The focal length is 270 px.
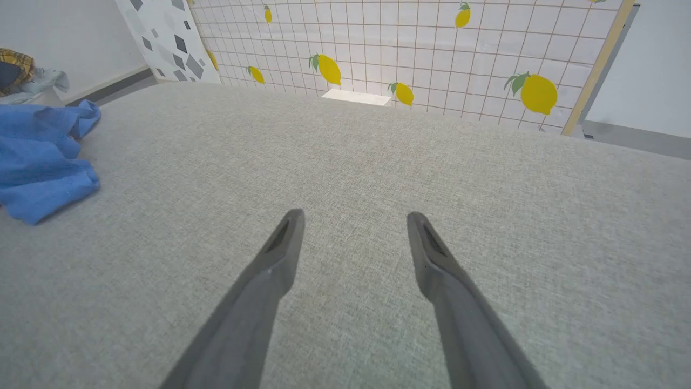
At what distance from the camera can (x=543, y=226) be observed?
153mm

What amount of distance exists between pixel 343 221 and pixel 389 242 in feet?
0.11

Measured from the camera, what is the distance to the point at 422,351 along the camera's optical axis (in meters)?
0.11

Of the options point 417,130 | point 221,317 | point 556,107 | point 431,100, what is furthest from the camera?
point 431,100

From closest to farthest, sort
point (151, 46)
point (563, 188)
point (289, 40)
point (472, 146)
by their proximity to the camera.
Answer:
point (563, 188) < point (472, 146) < point (289, 40) < point (151, 46)

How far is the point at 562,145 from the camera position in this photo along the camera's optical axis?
0.727ft

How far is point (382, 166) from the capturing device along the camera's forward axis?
0.21m

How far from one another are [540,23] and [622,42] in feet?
0.92

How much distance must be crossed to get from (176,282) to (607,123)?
1.06 meters

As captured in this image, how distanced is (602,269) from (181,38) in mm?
1432

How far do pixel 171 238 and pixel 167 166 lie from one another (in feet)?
0.32

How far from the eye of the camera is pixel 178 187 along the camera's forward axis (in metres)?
0.21

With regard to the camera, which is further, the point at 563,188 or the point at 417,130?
the point at 417,130

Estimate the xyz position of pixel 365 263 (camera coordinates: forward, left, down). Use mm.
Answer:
(144, -11, 38)

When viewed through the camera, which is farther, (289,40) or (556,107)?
(289,40)

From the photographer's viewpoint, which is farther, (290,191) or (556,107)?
(556,107)

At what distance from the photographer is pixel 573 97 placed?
59.1 cm

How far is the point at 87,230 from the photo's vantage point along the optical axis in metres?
0.19

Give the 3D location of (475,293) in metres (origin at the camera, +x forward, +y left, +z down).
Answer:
(0.071, -0.035, 0.027)

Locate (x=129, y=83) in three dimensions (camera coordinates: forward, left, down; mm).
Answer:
(1632, 1363, -692)

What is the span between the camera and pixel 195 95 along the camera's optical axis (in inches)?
15.21

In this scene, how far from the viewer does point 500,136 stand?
0.23 metres

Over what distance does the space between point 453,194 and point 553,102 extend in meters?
0.64
